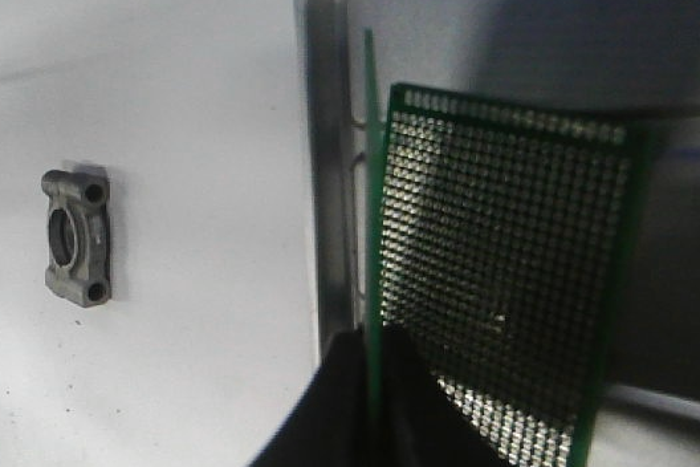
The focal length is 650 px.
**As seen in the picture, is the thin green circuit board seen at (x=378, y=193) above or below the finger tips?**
above

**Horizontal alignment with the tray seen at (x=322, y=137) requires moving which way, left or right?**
left

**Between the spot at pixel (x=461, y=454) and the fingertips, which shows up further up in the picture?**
the fingertips

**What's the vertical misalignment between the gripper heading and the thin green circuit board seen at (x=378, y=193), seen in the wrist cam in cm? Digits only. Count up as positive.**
+2.4

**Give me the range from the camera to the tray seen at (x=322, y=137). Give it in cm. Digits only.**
16.6

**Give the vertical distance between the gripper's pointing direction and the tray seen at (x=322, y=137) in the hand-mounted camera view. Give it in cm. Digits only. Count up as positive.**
+2.8

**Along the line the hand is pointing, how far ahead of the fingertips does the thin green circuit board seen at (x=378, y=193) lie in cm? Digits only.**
3.3

